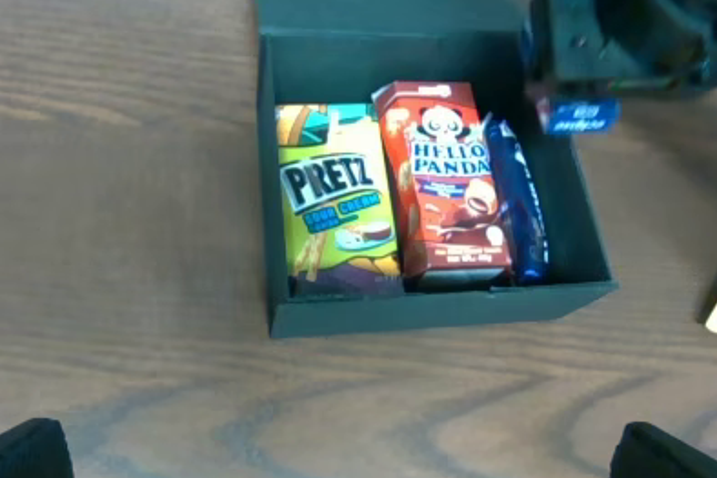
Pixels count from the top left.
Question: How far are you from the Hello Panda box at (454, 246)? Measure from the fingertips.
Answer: ~0.289 meters

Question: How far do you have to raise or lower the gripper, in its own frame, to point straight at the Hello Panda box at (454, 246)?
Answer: down: 0.093 meters

